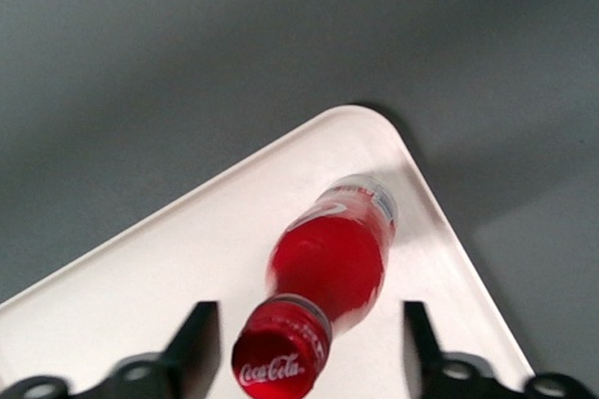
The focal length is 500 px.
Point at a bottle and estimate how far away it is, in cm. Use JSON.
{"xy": [327, 260], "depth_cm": 18.7}
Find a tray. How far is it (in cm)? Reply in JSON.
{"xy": [111, 307], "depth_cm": 35.4}
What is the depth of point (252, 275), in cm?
33.5
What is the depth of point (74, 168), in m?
0.345
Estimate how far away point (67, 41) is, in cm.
33.5
